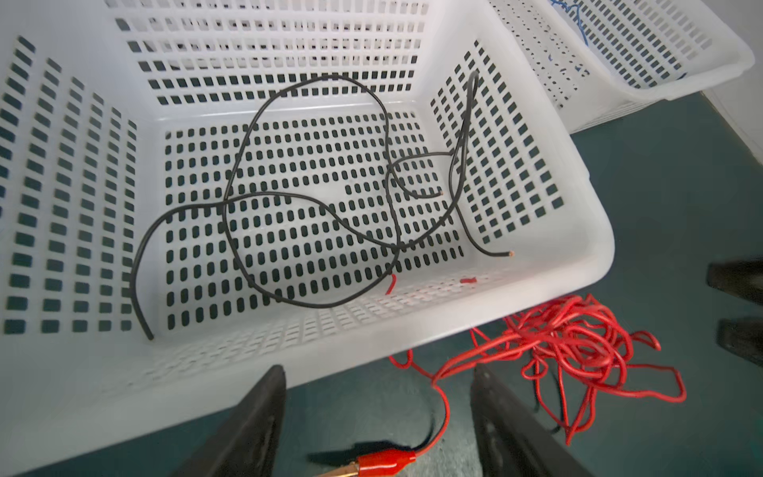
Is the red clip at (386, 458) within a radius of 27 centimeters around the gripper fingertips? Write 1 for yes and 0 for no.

1

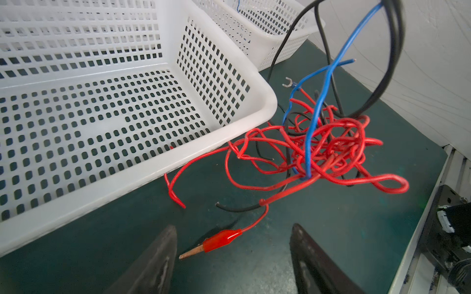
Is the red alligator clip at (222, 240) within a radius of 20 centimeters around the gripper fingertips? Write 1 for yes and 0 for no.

1

